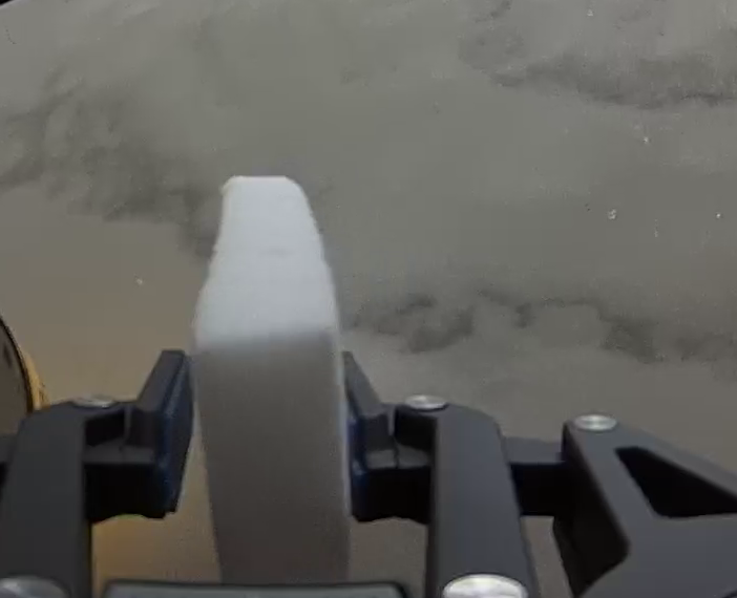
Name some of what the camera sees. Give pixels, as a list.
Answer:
- white sponge [269, 318]

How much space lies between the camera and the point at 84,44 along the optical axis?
15.85 inches

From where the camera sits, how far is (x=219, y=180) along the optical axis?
0.915 ft

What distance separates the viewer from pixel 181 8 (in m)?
0.381

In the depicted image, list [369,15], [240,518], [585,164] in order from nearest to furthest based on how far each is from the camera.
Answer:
[240,518] → [585,164] → [369,15]

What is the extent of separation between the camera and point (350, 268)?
0.231 metres

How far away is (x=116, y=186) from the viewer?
0.305 m

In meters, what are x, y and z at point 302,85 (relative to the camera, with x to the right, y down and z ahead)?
(-0.025, -0.083, 0.295)

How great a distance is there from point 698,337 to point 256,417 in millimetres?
125

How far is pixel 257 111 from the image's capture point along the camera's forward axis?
0.297 meters

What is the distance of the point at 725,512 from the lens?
78 mm

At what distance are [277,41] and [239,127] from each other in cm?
5.4

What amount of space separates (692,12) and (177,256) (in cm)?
19.5

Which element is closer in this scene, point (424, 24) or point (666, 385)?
point (666, 385)

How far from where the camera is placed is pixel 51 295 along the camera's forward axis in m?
0.277

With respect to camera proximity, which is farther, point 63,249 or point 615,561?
point 63,249

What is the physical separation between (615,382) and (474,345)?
39 mm

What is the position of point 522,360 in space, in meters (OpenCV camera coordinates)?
(0.038, 0.016, 0.191)
